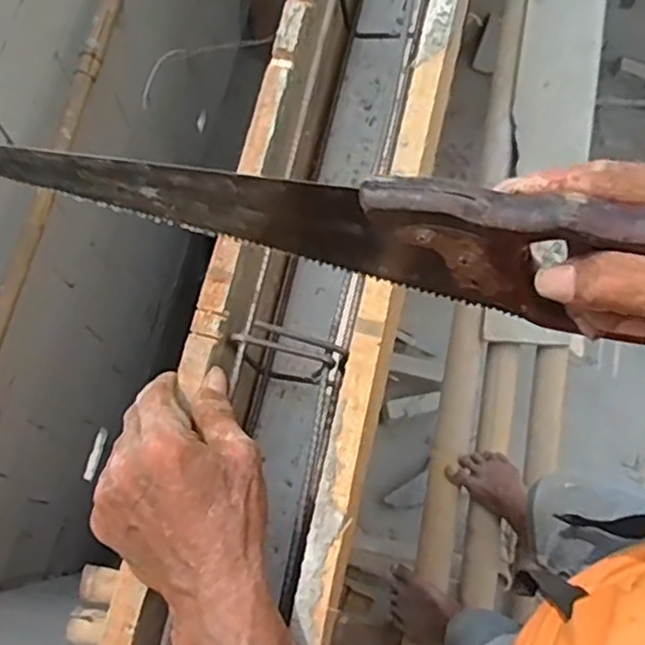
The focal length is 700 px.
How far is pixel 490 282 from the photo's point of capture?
325 mm

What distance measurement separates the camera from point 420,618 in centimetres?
123.0

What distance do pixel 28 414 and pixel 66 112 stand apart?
3.464 feet

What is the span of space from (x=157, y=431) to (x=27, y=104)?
5.335 feet

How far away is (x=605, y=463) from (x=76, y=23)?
1.677m

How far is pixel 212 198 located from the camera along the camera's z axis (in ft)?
1.140

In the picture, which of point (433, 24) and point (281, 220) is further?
point (433, 24)

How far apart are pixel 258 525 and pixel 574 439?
3.211ft

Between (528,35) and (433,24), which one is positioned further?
(528,35)

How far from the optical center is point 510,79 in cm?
157.4

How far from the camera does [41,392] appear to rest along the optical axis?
93.27 inches

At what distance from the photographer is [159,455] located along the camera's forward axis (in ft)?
1.070

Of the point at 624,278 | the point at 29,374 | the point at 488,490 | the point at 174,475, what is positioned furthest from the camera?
the point at 29,374

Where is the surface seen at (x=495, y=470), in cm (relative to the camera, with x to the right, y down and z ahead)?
(32.4, 27.8, 131.6)

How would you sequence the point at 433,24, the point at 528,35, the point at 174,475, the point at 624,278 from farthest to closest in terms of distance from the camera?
the point at 528,35 > the point at 433,24 > the point at 174,475 > the point at 624,278

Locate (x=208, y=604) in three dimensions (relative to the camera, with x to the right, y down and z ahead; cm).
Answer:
(-5.3, 13.1, 32.2)

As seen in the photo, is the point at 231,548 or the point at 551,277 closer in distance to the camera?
the point at 551,277

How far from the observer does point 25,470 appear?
2299 millimetres

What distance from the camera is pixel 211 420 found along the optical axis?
0.371m

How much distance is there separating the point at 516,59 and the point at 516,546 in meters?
1.034

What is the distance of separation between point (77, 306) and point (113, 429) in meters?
0.583

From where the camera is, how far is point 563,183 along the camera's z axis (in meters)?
0.285

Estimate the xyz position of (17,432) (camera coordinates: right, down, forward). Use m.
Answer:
(-1.013, 0.367, 2.274)
